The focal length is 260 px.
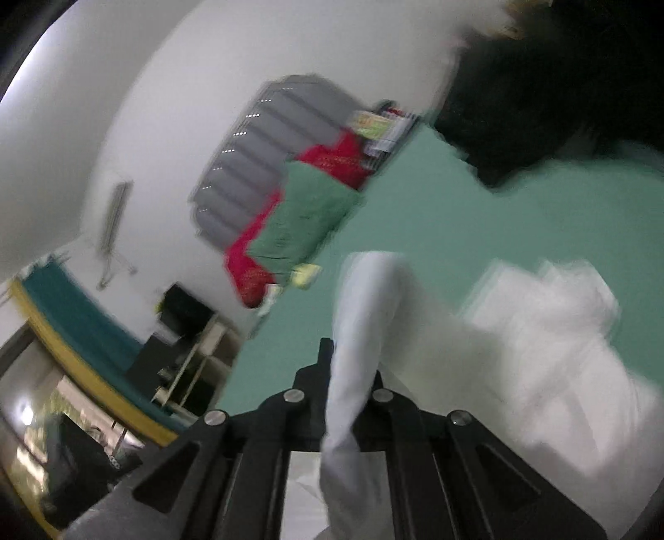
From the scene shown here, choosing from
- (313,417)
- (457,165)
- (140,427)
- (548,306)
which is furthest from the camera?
(140,427)

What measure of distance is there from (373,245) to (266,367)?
1.342 feet

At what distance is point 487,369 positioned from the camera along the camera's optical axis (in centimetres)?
16.8

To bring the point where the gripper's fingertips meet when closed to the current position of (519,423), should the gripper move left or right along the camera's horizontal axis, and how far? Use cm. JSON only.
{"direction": "right", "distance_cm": 12.7}

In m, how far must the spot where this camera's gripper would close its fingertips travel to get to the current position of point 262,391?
0.50

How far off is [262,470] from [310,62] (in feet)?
7.15

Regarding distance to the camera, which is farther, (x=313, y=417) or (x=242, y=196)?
(x=242, y=196)

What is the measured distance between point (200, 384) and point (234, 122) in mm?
2189

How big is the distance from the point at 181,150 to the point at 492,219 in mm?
2152

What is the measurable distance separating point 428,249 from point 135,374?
2.34 metres

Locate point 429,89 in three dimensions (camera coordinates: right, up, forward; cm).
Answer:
(78.5, 149.5, 150.6)

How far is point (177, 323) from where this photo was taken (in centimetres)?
204.0

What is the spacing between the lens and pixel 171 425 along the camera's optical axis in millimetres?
1364

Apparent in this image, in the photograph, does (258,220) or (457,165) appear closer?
(457,165)

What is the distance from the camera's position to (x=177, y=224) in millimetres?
1910

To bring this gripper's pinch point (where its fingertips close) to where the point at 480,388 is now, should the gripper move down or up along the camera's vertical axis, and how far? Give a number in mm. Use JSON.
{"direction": "down", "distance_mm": 53}

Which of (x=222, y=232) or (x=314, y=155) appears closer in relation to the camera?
(x=314, y=155)

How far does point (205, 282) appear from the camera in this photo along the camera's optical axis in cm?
217.0

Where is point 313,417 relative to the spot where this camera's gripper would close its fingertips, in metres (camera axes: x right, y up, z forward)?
(-0.007, -0.010, -0.054)

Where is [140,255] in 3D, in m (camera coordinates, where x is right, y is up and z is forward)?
(-1.912, 0.218, 2.011)

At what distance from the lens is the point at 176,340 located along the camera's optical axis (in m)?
2.17

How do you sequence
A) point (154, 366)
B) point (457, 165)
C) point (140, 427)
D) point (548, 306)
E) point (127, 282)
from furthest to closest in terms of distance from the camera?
point (127, 282) → point (154, 366) → point (140, 427) → point (457, 165) → point (548, 306)

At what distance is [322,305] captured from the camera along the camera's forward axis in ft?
1.84

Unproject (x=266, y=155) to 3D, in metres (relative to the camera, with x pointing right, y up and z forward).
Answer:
(-0.455, 0.847, 1.594)

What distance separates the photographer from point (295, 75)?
4.746 feet

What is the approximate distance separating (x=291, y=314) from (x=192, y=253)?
1797 mm

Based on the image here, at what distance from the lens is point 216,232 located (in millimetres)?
1789
